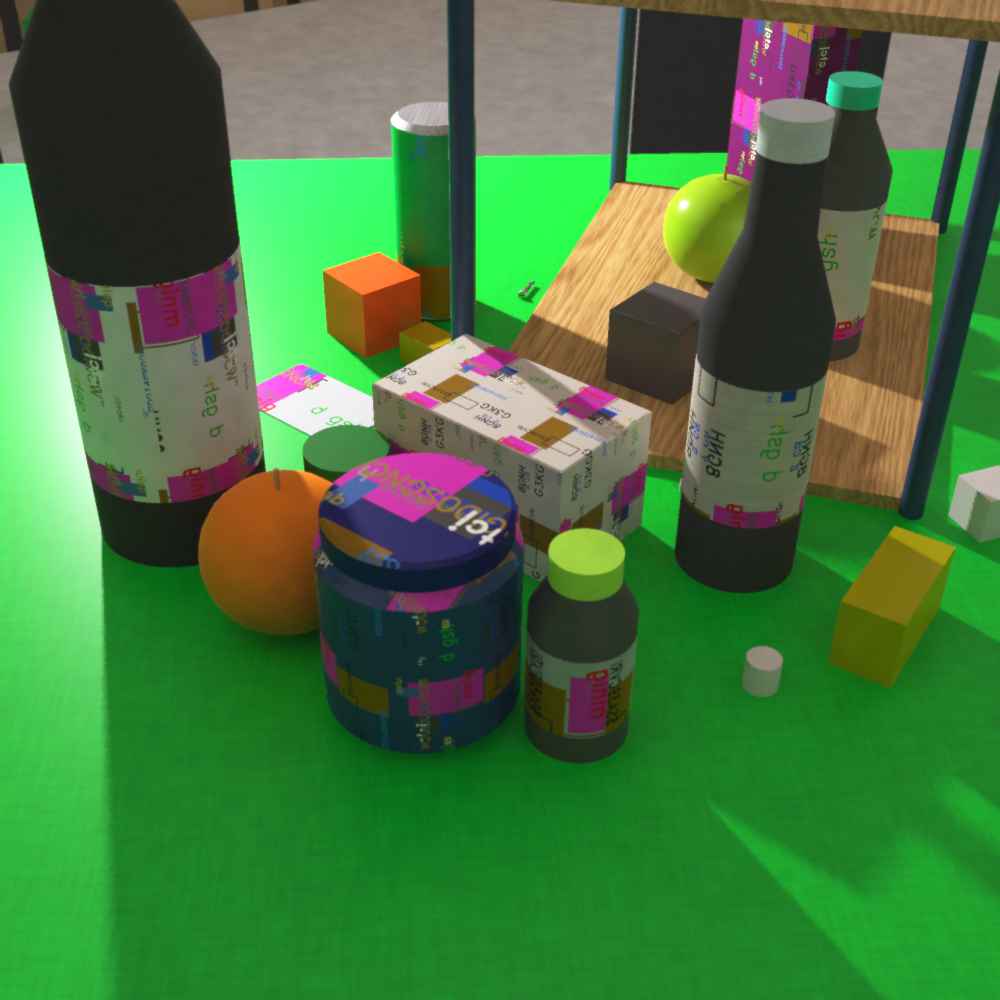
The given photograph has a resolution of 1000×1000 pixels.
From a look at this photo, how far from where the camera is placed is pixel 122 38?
519mm

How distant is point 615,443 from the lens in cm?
63.1

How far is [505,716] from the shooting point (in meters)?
0.560

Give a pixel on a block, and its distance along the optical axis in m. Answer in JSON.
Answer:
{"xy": [654, 342], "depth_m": 0.758}

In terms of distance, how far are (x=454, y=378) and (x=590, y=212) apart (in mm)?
403

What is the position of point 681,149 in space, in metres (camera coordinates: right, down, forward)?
(0.362, -0.699, 2.597)

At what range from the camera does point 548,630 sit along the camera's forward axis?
1.690ft

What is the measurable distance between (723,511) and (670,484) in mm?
103

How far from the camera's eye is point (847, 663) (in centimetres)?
59.5

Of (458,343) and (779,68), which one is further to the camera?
(779,68)

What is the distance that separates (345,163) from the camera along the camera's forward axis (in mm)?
1107

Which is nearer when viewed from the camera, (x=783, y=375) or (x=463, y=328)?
(x=783, y=375)

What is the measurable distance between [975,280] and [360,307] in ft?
1.215

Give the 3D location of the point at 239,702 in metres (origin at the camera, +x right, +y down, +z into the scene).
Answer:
(-0.115, 0.090, 0.577)

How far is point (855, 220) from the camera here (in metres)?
0.763

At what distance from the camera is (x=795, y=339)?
563 millimetres

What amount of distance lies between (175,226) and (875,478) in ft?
1.284

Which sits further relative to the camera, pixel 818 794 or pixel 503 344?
pixel 503 344
